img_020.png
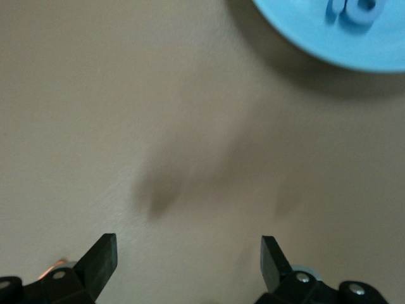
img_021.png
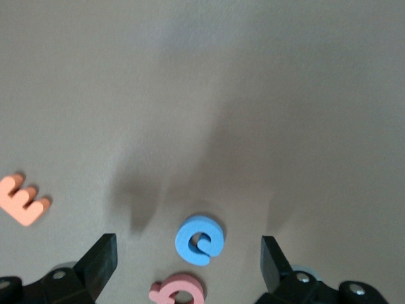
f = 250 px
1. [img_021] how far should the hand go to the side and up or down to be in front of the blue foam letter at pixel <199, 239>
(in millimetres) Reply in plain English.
Shift 7 mm to the right and 6 mm up.
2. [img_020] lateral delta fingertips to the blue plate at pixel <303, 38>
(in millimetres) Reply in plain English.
Looks like 73 mm to the right.
